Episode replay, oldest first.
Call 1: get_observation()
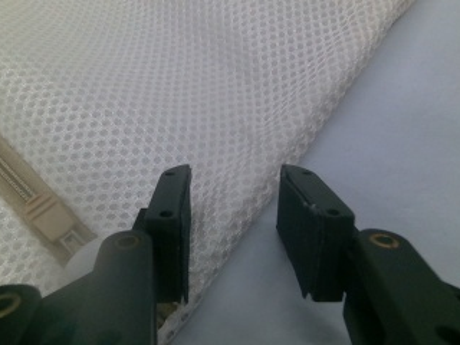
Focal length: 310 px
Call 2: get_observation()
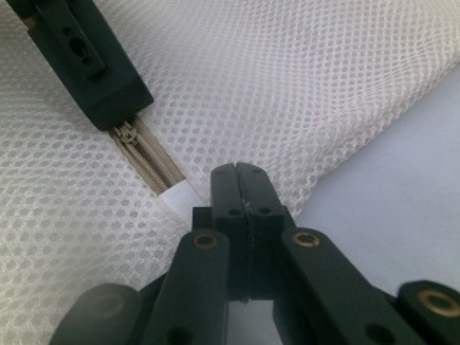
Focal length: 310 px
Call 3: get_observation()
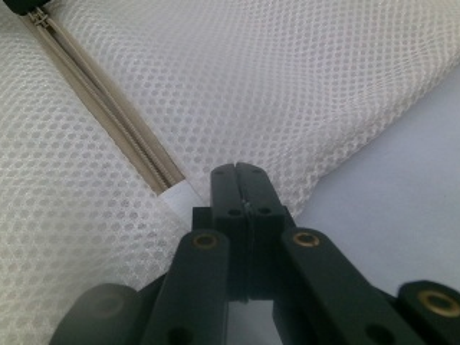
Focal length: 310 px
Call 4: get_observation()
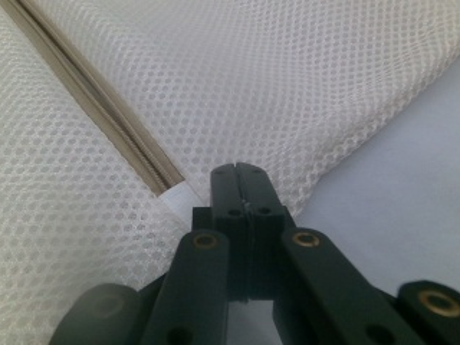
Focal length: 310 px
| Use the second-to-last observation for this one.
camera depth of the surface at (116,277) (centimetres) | 8.6 |
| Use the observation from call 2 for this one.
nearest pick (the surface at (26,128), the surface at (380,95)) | surface at (26,128) |
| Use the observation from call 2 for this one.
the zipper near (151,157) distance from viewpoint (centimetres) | 10.4 |
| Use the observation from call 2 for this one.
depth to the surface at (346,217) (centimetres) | 12.8 |
